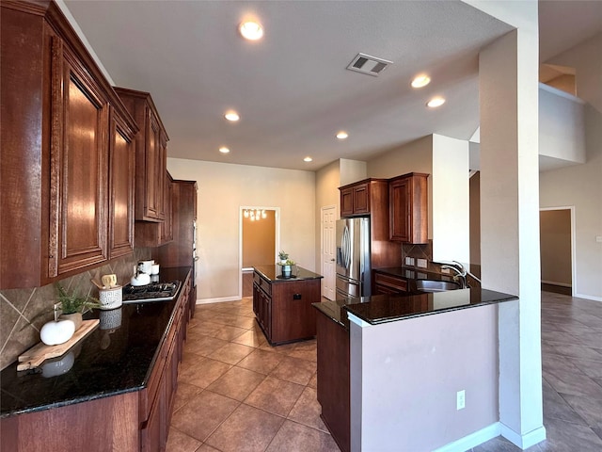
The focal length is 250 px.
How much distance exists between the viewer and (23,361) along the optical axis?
3.55 feet

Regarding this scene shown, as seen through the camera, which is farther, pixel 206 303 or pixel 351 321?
pixel 206 303

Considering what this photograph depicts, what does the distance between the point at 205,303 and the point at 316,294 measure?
2.86 metres

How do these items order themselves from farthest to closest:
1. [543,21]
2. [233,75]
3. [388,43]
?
[543,21], [233,75], [388,43]

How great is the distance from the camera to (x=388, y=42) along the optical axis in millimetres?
1838

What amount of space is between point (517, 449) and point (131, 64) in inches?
160

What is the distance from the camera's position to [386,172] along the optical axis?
470cm

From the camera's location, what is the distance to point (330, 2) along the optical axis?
1499 mm

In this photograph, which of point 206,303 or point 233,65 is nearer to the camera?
point 233,65

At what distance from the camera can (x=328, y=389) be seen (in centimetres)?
185

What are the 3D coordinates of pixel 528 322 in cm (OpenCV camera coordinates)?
(155, 66, 170)

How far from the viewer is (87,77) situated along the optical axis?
1101 millimetres

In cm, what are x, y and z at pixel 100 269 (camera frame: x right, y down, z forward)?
(-170, 37, 211)

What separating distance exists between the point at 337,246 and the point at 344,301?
2.70m

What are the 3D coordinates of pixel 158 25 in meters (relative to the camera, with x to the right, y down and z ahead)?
(-0.96, -1.34, 1.67)

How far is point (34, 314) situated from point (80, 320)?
217 mm

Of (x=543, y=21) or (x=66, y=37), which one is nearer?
(x=66, y=37)

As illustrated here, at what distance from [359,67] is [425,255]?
2.89 m

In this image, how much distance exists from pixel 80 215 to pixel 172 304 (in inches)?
47.5

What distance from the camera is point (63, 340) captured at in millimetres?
1237

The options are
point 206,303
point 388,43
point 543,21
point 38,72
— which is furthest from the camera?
point 206,303

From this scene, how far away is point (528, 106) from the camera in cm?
173

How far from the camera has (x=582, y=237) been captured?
513 cm
